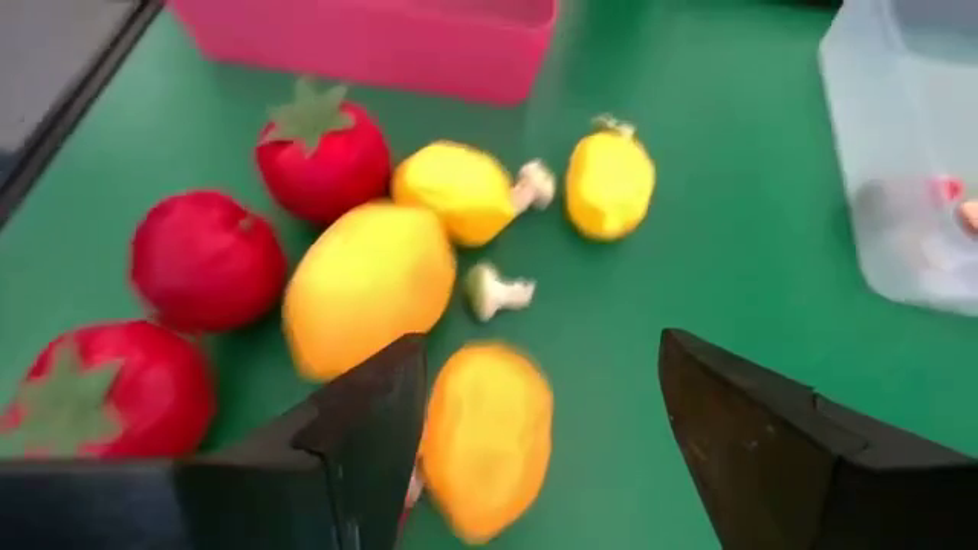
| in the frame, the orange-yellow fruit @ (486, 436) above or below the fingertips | below |
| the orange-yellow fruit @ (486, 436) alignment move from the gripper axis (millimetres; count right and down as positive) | [-11, 75] |
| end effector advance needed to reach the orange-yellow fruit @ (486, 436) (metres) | 0.070 |
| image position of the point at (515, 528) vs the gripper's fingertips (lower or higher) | lower |
